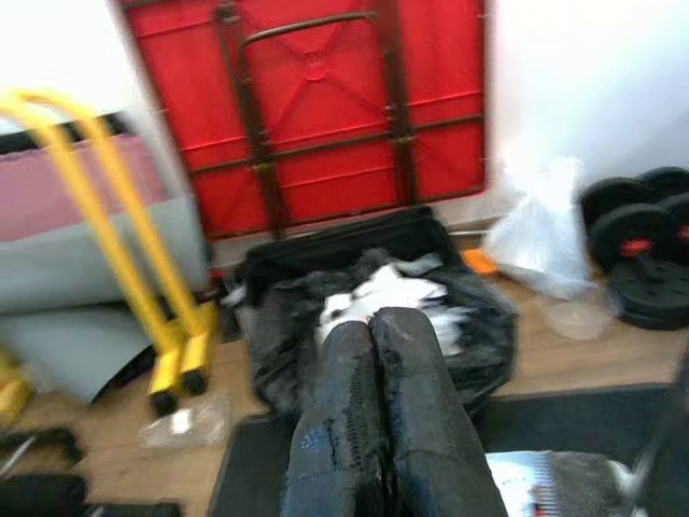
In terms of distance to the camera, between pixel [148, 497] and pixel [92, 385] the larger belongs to pixel [92, 385].
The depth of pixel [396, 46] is 1032 millimetres.
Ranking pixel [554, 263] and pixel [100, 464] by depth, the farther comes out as pixel [554, 263].
